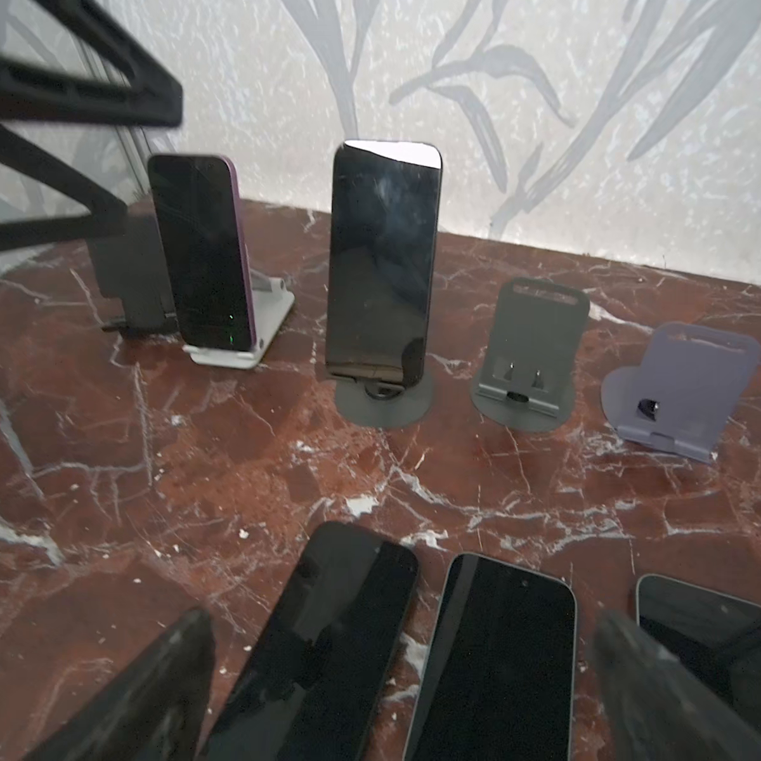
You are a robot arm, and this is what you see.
Tell me the distance between the camera and the lavender stand @ column 679, row 389. Give it in centimeters. Digits only.
28.1

my fingertips and the empty grey stand @ column 528, row 349, less than 10 cm apart?
nope

